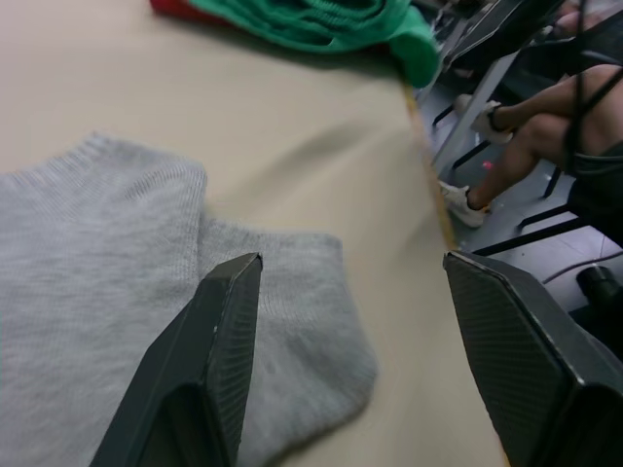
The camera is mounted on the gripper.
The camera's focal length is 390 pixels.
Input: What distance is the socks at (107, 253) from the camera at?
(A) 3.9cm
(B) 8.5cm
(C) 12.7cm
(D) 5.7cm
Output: (C) 12.7cm
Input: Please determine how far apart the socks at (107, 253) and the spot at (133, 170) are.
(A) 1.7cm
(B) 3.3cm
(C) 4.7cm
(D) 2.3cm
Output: (C) 4.7cm
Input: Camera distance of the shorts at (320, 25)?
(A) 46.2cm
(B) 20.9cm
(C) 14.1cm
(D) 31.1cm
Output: (D) 31.1cm
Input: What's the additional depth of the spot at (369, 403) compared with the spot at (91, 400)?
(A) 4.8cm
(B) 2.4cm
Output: (B) 2.4cm
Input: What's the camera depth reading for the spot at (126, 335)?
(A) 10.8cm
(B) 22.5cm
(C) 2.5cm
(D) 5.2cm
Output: (A) 10.8cm
